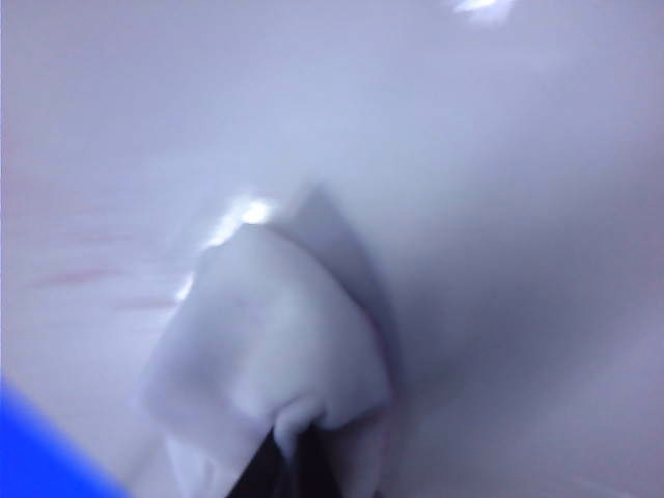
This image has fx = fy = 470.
1. In the actual world, the wet wipes at pixel (272, 359) is how far from point (393, 167)? Round it.
Roughly 0.05 m.
2. Please tell me the depth of the wet wipes at pixel (272, 359) as seen from the camera. Round it.
Roughly 0.10 m.
3. Looking at this photo, what's the depth of point (530, 297)? Round it.
Roughly 0.10 m.
4. I'd like the distance from the camera to point (343, 209). Round it.
Roughly 0.10 m.
5. Tell me how far into the scene point (393, 167) sits, measured from the camera. Round it.
Roughly 0.10 m.
